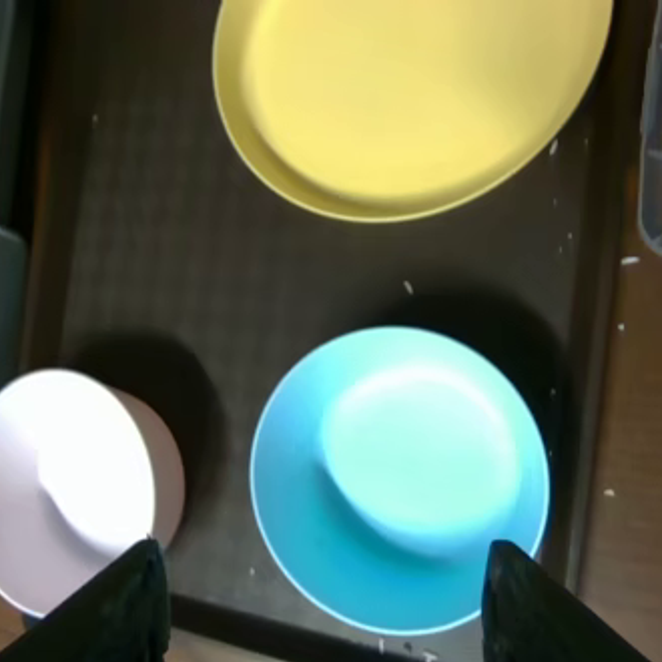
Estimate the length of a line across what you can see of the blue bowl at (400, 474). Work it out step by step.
Real size ≈ 12.5 cm
Edges: (293, 582), (500, 375)
Size in the image = √((500 - 293)² + (582 - 375)²) = 293 px
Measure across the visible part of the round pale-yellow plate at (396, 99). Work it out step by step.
Real size ≈ 16.6 cm
Edges: (221, 111), (572, 111)
Size in the image = 572 - 221 = 351 px
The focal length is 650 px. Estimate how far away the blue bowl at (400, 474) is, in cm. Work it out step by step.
Distance from the camera = focal length × real size / size in the image = 650 × 12.5 / 293 = 27.7 cm
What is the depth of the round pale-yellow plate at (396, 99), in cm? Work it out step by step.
Distance from the camera = focal length × real size / size in the image = 650 × 16.6 / 351 = 30.7 cm
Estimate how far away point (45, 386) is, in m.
0.324
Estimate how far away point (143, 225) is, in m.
0.361
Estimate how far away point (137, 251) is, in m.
0.362
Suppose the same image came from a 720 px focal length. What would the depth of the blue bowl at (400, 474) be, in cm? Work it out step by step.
Distance from the camera = focal length × real size / size in the image = 720 × 12.5 / 293 = 30.7 cm
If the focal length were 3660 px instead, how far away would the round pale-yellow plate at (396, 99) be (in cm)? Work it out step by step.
Distance from the camera = focal length × real size / size in the image = 3660 × 16.6 / 351 = 173.1 cm
